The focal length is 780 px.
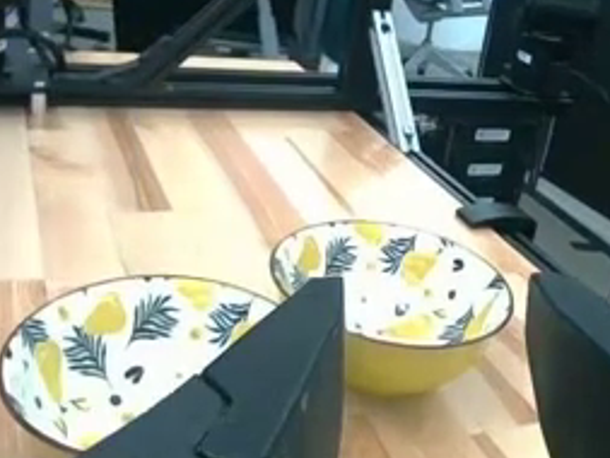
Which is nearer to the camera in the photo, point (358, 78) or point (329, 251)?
point (329, 251)

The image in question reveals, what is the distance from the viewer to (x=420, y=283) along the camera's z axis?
0.44 meters

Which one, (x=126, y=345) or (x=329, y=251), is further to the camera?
(x=329, y=251)

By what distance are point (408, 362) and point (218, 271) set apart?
17.6 centimetres

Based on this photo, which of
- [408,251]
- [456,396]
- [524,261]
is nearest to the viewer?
[456,396]

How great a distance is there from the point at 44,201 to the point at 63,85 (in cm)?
21.0

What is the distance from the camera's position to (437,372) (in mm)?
361

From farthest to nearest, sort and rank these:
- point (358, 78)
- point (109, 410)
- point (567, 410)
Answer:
point (358, 78) > point (109, 410) > point (567, 410)

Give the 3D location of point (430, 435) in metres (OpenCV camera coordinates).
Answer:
(0.060, 0.098, 0.374)

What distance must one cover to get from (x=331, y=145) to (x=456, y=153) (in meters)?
0.21

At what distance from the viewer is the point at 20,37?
2.442 ft

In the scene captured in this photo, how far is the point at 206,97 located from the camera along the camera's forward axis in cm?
77.0

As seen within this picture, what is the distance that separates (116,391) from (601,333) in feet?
0.97

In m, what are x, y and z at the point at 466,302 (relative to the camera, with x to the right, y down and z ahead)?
(0.088, 0.039, 0.419)

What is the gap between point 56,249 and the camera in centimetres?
49.0

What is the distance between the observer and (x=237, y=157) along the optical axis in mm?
665

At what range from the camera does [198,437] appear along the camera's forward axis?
0.06 meters

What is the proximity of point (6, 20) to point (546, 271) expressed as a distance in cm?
50.1

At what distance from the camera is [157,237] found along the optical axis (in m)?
0.52

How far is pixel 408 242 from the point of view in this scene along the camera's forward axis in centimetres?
44.5

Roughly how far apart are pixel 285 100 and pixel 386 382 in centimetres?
48.4

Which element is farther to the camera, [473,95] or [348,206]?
[473,95]

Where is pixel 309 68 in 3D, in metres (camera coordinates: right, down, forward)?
(0.007, -0.179, 0.865)
